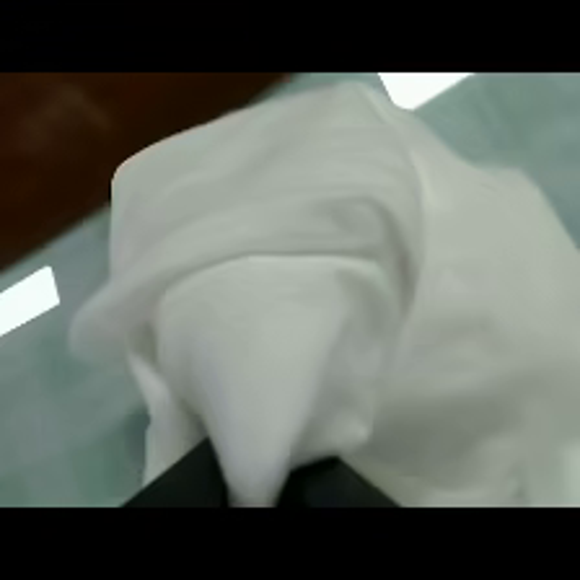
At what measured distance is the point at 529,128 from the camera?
0.35 meters

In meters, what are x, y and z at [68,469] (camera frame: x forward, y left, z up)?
(0.406, 0.125, -0.100)

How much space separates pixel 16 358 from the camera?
0.45 meters

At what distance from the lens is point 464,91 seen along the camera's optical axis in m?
0.37

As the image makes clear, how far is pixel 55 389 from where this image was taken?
42.6 cm

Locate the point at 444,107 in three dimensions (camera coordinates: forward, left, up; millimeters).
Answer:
(376, -122, 136)

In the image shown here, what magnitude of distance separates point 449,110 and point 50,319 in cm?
31.3

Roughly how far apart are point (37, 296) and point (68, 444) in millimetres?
121

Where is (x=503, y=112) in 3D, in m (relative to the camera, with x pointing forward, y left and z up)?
(0.362, -0.153, 0.128)

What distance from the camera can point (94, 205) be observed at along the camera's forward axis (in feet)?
1.52

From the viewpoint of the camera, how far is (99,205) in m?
0.46

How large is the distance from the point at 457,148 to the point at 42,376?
0.32m

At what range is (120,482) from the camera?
0.39 meters

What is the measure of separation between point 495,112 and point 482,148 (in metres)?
0.02

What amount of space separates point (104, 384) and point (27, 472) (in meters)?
0.08

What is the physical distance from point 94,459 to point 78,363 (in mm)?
70

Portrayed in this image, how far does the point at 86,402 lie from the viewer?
412 mm

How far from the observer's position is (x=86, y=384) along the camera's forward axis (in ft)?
1.36
